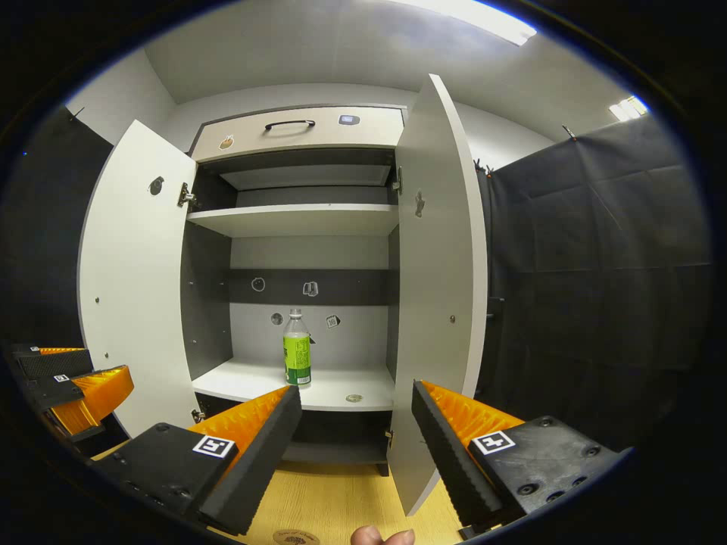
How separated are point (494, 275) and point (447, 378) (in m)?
1.088

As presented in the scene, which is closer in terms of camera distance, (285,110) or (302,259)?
(285,110)

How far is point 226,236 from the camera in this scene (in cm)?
65.8

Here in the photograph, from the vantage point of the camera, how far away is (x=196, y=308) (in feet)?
1.601

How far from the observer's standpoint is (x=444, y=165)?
0.234 metres

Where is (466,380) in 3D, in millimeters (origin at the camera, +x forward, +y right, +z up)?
(184, 93, -109)

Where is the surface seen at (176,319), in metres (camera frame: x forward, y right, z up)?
(0.388, -0.390, -0.108)

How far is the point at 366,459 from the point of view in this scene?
46.7 cm

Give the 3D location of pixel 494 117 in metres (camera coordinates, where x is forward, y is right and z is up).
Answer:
(1.456, 1.147, 1.516)

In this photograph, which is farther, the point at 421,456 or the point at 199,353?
the point at 199,353

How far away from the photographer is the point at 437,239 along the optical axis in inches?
10.68

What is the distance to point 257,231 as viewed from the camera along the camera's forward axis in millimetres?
632

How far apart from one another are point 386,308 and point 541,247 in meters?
0.774

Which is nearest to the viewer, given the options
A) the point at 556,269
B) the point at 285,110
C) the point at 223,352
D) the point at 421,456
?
the point at 421,456

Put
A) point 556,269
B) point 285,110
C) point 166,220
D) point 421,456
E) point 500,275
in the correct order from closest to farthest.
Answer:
point 421,456, point 166,220, point 285,110, point 556,269, point 500,275

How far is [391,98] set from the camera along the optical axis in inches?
51.99

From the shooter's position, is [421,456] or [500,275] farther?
[500,275]

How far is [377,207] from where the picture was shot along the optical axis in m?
0.470

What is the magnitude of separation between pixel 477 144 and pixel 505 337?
1387 mm

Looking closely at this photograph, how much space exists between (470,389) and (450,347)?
0.055 meters

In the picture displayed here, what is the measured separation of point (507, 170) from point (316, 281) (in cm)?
120.6

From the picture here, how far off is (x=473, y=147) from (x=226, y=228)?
5.090 ft

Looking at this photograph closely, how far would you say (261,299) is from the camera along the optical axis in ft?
2.320
